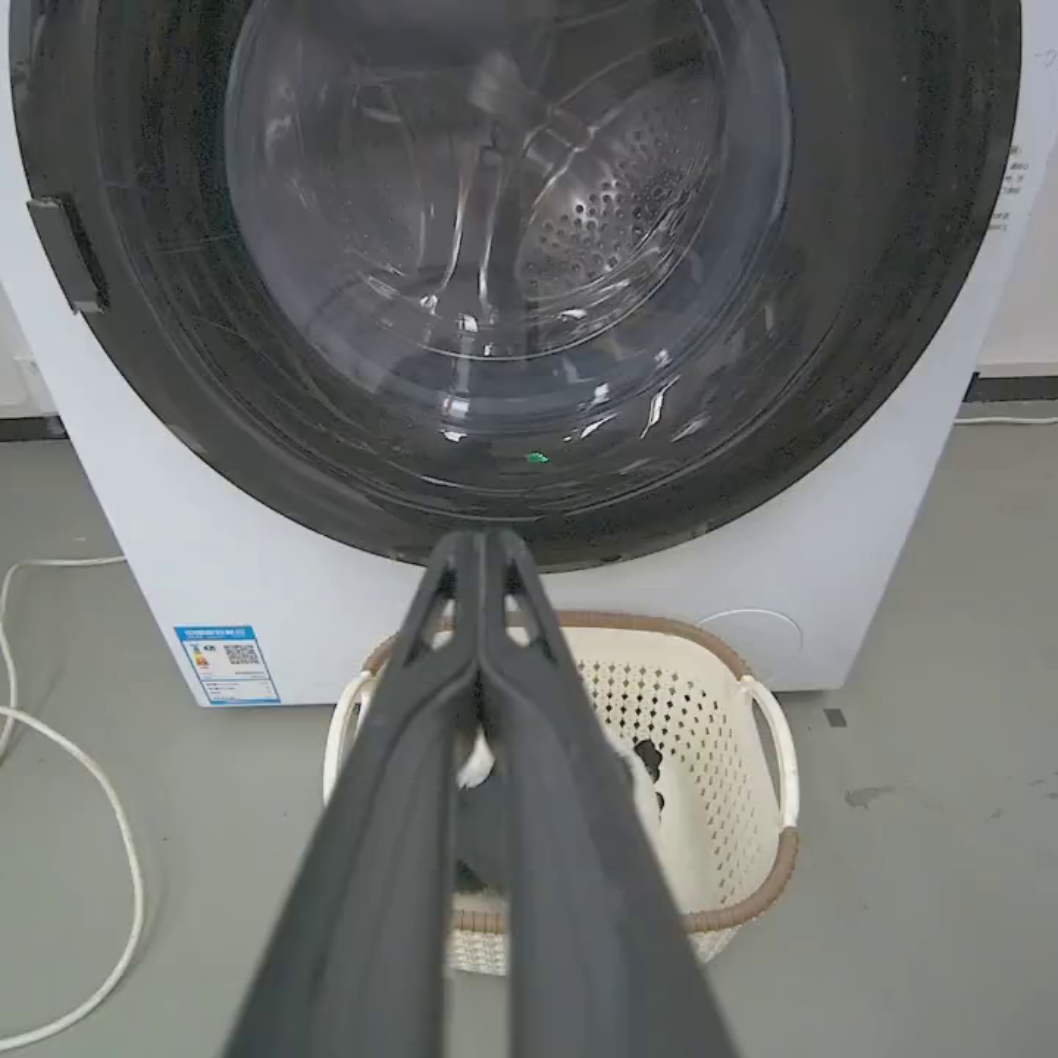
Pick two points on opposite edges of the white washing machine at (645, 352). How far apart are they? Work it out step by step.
Actual size: about 59.3 cm
Edges: (36, 352), (977, 352)
Apparent size = 977 - 36 = 941 px
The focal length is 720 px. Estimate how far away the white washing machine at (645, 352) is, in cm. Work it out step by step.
Distance = focal length * actual size / apparent size = 720 * 59.3 / 941 = 45.4 cm
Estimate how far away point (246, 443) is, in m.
0.44
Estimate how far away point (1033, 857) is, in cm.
55.6
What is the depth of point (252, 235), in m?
0.42
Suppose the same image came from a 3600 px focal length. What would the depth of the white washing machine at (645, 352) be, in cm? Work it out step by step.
Distance = focal length * actual size / apparent size = 3600 * 59.3 / 941 = 226.9 cm
